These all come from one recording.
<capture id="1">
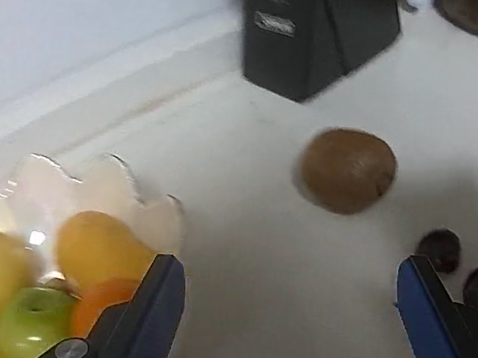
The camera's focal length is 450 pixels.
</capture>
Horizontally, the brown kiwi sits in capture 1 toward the right.
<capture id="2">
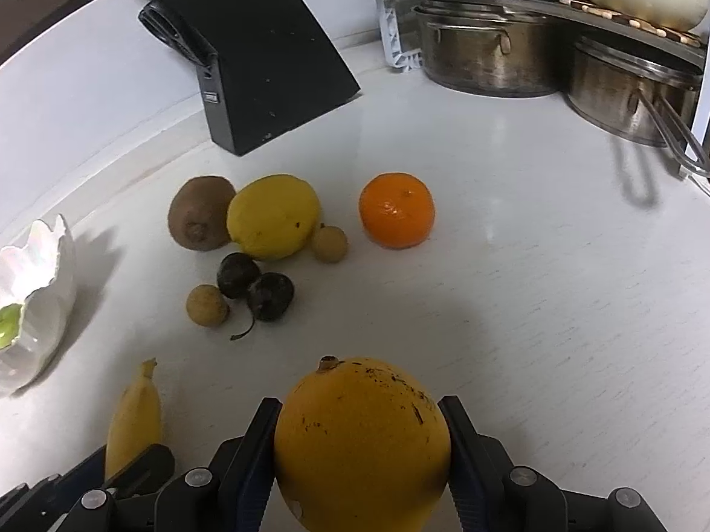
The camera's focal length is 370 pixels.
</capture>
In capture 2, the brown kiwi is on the left.
